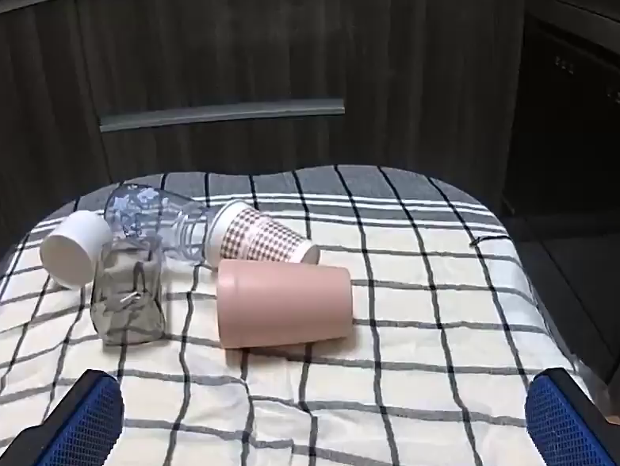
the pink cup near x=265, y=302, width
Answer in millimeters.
Close to 65 millimeters.

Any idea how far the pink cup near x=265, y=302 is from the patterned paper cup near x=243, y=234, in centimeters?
Estimated: 9.6 centimeters.

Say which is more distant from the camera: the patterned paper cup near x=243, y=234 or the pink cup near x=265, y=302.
It's the patterned paper cup.

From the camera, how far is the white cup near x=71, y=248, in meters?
0.440 meters.

